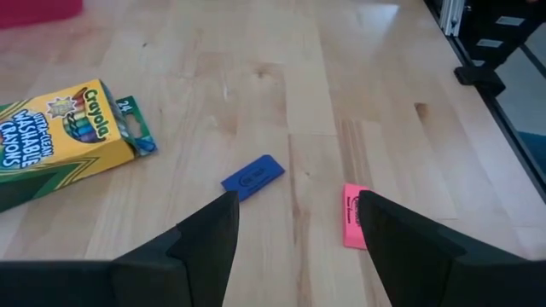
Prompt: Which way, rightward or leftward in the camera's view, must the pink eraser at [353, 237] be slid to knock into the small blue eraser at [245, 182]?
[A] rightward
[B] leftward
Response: B

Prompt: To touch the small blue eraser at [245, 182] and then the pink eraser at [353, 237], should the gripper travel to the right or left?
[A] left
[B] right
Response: B

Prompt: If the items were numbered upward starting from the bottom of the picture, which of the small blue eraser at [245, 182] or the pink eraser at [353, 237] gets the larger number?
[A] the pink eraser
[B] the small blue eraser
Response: B

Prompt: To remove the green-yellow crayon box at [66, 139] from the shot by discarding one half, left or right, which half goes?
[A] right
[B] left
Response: B

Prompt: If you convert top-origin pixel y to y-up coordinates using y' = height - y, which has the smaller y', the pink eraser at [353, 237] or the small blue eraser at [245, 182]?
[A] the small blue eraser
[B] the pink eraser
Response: B

